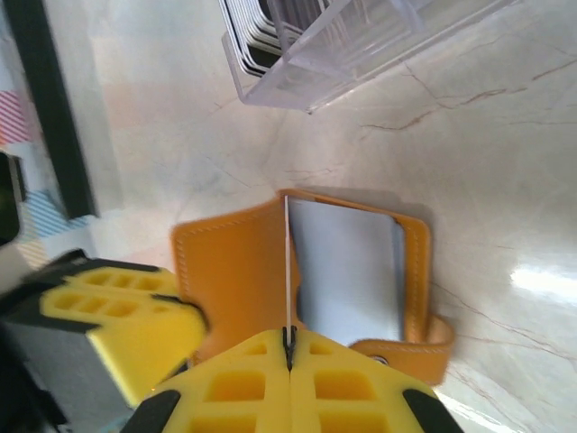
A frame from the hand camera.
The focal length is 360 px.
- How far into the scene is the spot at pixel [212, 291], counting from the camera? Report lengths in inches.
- ~5.6 inches
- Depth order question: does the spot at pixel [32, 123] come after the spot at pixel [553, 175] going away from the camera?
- Yes
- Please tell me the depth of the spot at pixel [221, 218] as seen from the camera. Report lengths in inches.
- ~5.5 inches
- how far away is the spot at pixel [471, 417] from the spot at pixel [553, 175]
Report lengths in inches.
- ~4.0 inches
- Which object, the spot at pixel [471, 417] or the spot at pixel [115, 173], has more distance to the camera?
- The spot at pixel [115, 173]
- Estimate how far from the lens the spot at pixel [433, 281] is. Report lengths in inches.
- ~5.4 inches
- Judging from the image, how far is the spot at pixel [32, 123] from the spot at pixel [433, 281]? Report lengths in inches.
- ~22.4 inches
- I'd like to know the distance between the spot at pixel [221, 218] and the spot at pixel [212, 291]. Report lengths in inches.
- ~1.2 inches
